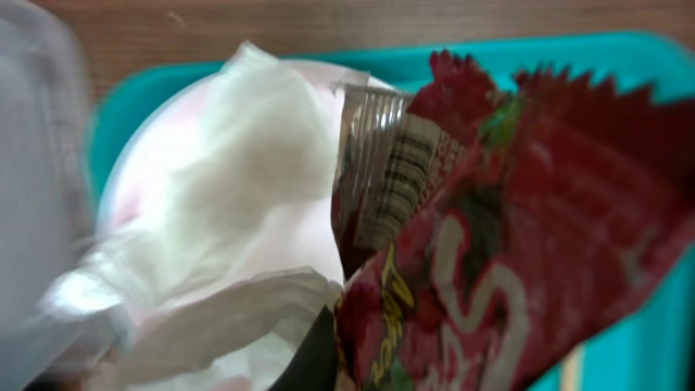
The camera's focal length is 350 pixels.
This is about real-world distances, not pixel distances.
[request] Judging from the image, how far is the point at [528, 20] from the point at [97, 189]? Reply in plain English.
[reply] The 3D distance between the point at [528, 20] and the point at [97, 189] comes to 229mm.
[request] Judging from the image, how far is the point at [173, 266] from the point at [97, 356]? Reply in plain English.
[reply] The 3D distance between the point at [173, 266] and the point at [97, 356] comes to 87mm.
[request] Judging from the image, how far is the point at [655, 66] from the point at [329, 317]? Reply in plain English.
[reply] The 3D distance between the point at [655, 66] and the point at [329, 317] comes to 198mm.
